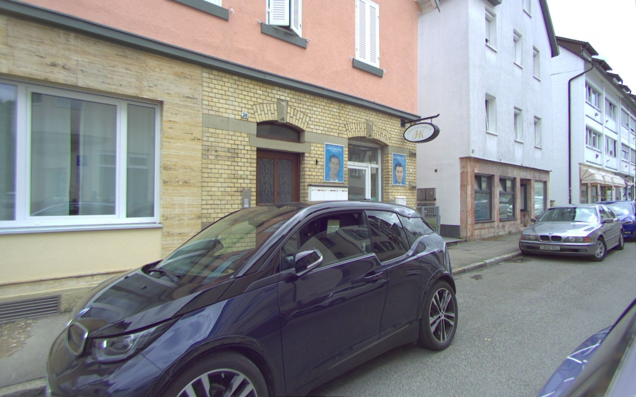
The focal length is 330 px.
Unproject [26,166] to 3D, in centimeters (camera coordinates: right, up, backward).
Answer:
(-397, 37, -455)

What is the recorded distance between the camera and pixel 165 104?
17.9 feet

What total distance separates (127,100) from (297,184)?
11.7 feet

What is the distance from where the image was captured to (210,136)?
5922mm

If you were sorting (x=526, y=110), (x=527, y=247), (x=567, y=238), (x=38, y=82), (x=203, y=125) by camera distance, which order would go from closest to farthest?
(x=38, y=82) < (x=203, y=125) < (x=567, y=238) < (x=527, y=247) < (x=526, y=110)

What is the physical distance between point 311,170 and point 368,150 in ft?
12.4

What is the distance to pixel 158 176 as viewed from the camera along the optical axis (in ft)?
18.2

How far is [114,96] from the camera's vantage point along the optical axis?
5198 mm

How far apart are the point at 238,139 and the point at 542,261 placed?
7949 millimetres

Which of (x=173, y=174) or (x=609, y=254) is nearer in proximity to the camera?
(x=173, y=174)

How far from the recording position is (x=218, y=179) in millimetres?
6032

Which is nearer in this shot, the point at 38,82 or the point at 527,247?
the point at 38,82

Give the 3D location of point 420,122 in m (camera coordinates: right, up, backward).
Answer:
(2.87, 1.88, -8.85)

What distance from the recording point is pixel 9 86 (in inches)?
180

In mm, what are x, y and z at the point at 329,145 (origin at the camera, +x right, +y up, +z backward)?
(366, 1114, -7644)

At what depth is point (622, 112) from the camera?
84.7 feet

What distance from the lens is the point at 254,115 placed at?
6.46m

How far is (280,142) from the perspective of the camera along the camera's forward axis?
22.3 feet

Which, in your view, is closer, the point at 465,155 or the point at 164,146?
the point at 164,146

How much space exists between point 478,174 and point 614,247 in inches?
176

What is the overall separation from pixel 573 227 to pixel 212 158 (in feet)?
29.5

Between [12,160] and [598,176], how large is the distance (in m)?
25.8

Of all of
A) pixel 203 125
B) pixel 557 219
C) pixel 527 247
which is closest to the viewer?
pixel 203 125
